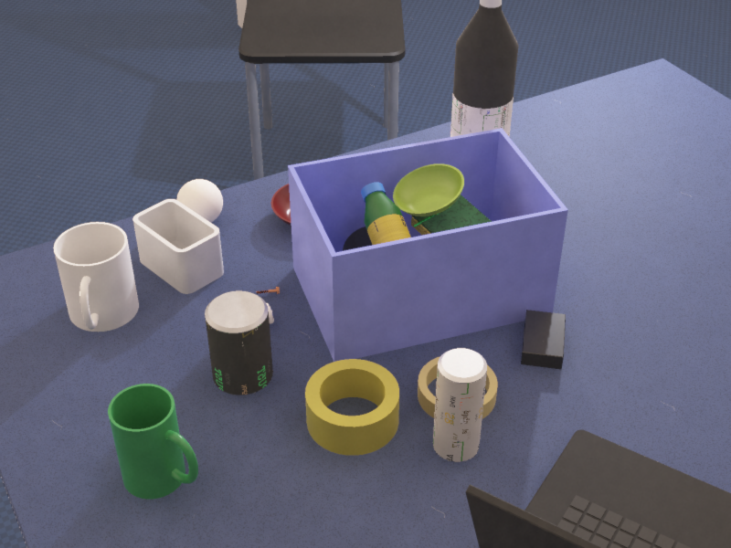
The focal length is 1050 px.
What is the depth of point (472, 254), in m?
1.275
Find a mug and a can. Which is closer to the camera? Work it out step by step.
Mug: pixel (153, 447), depth ≈ 110.1 cm
Can: pixel (239, 342), depth ≈ 121.3 cm
Depths: 110.1 < 121.3
Closer: mug
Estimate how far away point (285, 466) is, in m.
1.186
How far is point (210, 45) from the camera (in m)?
3.770
